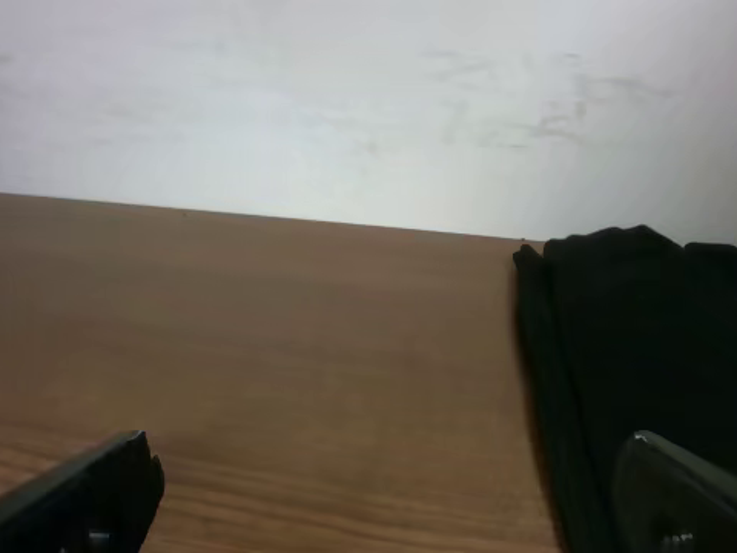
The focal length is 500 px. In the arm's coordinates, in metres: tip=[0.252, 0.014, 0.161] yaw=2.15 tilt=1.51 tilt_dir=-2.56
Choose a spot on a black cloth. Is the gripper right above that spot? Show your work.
Black cloth: pixel (702, 343)
Going straight down, the gripper lands: below the image
Error right in the image ~ 0.270 m
Error up in the image ~ 0.272 m
Image right, in the arm's axes = (cos(yaw), sin(yaw)) = (cos(2.15), sin(2.15)) = (-0.547, 0.837)
Image up, in the arm's axes = (-sin(yaw), cos(yaw)) = (-0.837, -0.547)
Move = error right * image right + error up * image up = 0.270 * (-0.547, 0.837) + 0.272 * (-0.837, -0.547) = (-0.375, 0.077) m
New position = tip + move = (0.252, 0.014) + (-0.375, 0.077) = (-0.123, 0.091) m
Length of the move = sqrt((-0.375)**2 + 0.077**2) = 0.383 m
Lined up (within 0.02 m)? 0.383 >= 0.02, so no
